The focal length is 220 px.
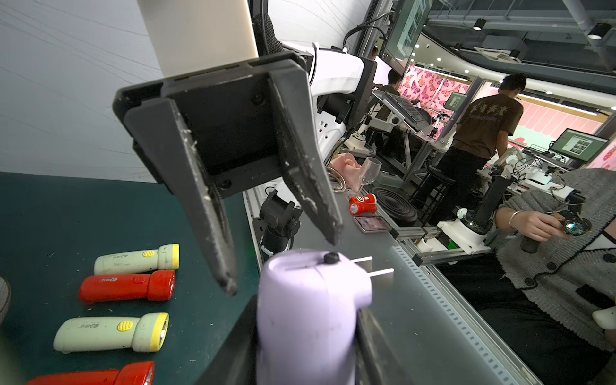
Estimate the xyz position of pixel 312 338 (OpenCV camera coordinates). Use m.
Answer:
(0.002, 0.044, 0.067)

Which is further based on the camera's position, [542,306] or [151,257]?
[542,306]

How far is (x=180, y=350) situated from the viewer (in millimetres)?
328

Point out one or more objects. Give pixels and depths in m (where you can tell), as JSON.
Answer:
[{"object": "plug", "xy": [379, 273]}, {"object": "small black knob", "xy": [331, 257], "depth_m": 0.081}]

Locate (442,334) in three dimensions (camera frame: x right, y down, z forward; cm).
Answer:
(32.7, 32.8, 50.9)

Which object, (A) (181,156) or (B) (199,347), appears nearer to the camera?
(A) (181,156)

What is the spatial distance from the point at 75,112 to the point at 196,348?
0.572 m

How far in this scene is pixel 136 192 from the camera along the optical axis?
0.546m

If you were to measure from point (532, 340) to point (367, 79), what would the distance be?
0.938m

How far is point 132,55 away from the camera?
1.601 feet

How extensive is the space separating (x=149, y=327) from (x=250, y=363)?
33.0 centimetres

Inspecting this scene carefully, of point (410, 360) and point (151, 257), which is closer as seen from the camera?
point (151, 257)

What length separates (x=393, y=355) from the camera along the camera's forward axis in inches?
2.50

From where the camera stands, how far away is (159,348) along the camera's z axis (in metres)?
0.312

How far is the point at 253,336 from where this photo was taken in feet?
0.246

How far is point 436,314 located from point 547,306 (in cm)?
53.6

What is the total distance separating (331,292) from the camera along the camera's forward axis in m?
0.069

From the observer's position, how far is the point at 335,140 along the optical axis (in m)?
0.425
